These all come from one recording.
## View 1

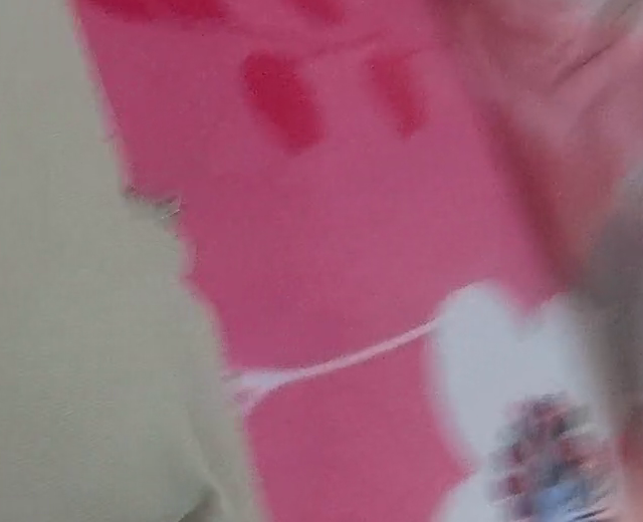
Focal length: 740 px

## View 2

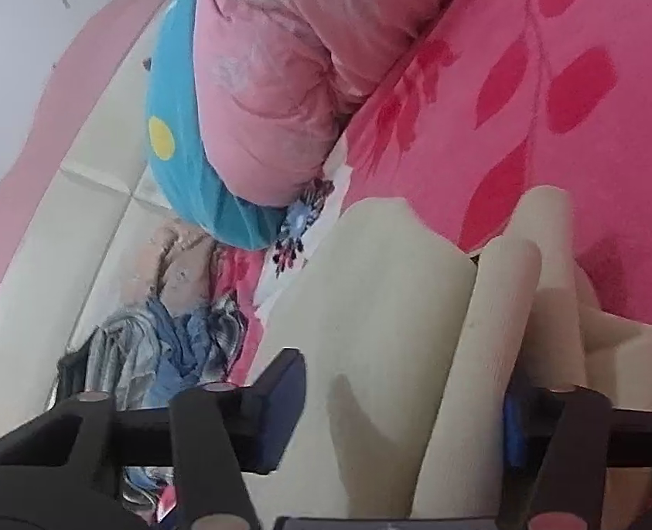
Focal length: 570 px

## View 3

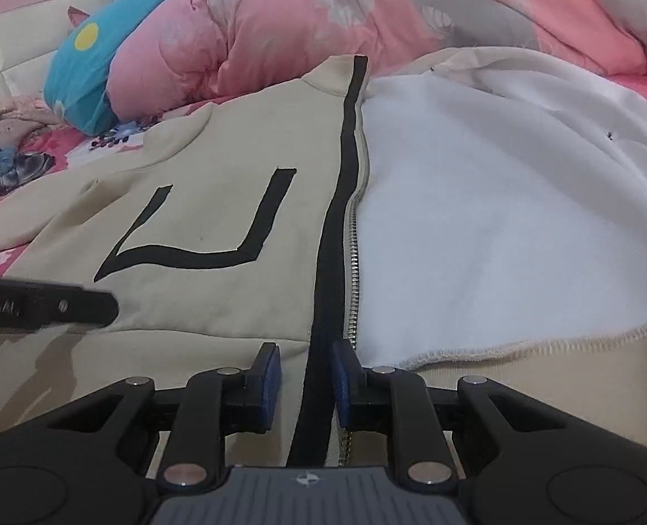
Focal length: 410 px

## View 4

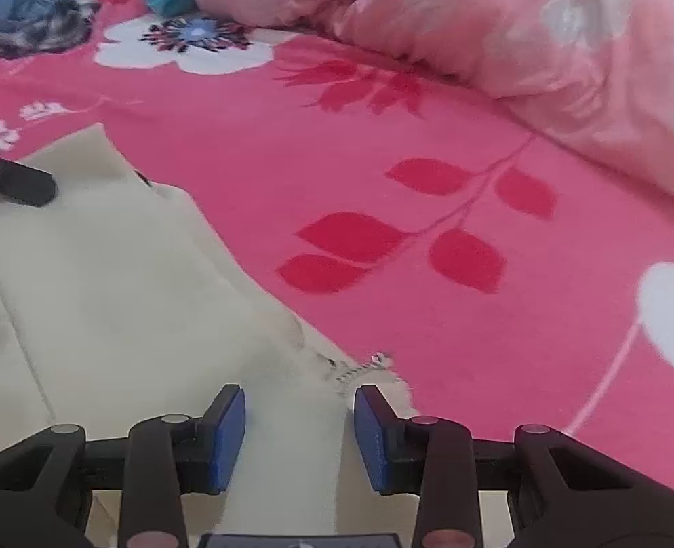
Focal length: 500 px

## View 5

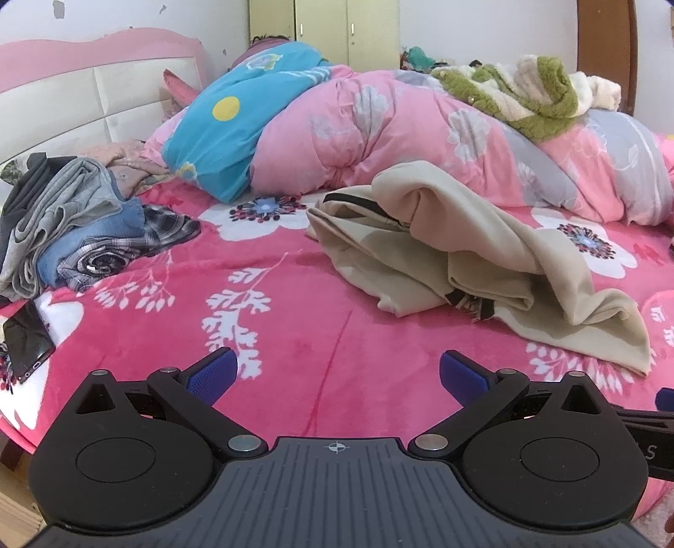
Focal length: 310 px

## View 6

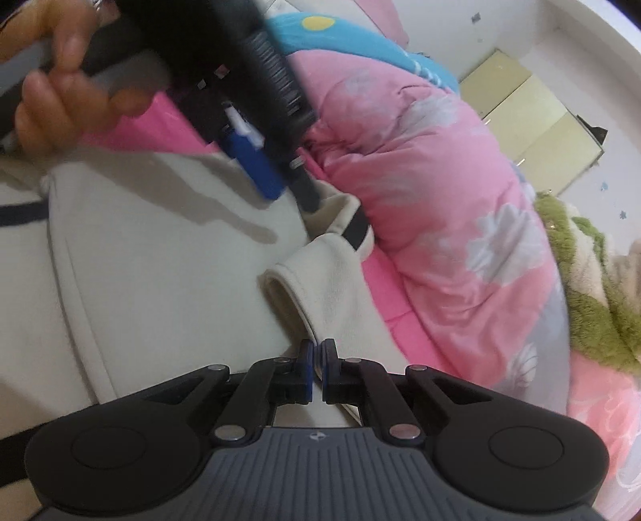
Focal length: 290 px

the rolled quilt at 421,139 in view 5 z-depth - 50 cm
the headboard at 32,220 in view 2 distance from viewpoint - 115 cm
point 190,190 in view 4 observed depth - 30 cm
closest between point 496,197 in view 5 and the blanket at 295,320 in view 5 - The blanket at 295,320 in view 5
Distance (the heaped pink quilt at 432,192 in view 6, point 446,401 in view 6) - 27 cm
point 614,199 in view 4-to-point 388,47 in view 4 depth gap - 10 cm
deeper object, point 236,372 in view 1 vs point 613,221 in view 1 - Point 613,221 in view 1
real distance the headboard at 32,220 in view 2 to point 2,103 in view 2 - 37 cm
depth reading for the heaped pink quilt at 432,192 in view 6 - 29 cm
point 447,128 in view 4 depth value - 38 cm
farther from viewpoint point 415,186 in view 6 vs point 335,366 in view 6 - Point 415,186 in view 6
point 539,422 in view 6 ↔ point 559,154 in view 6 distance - 216 cm
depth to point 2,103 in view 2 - 126 cm
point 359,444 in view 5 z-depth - 6 cm
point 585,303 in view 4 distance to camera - 27 cm
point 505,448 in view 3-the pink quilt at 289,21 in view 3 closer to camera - Point 505,448 in view 3
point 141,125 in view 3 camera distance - 60 cm
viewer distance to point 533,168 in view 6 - 148 cm
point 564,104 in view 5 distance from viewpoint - 39 cm
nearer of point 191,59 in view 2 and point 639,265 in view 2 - Point 639,265 in view 2
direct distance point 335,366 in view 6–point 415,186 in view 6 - 25 cm
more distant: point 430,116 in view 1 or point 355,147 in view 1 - Point 430,116 in view 1
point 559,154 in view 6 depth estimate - 135 cm
